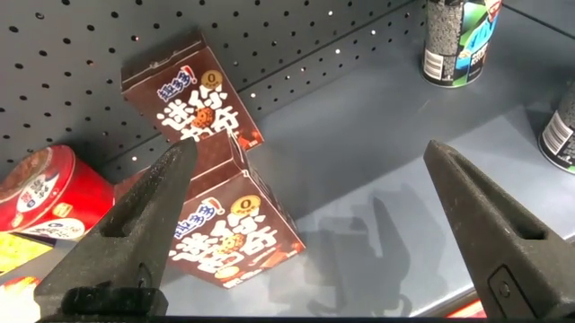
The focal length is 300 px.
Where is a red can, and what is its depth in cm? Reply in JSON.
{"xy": [57, 196], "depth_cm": 28.3}
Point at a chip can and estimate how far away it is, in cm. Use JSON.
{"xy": [462, 19], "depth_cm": 27.9}
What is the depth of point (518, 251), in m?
0.074
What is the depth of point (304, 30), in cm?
34.8
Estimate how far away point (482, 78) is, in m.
0.347
